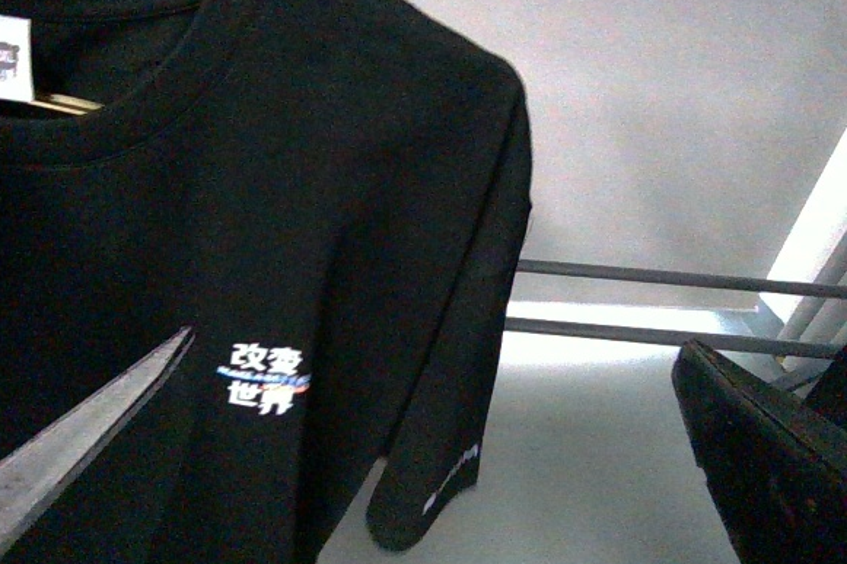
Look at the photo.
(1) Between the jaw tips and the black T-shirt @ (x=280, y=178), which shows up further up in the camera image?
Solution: the black T-shirt @ (x=280, y=178)
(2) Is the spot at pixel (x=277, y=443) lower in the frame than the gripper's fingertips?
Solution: yep
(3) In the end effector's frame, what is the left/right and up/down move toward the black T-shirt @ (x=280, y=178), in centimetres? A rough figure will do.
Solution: left 5 centimetres / down 3 centimetres
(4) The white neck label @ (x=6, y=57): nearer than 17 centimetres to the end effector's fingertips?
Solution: nope
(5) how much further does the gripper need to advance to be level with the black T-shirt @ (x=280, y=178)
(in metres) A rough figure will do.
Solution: 0.15 metres
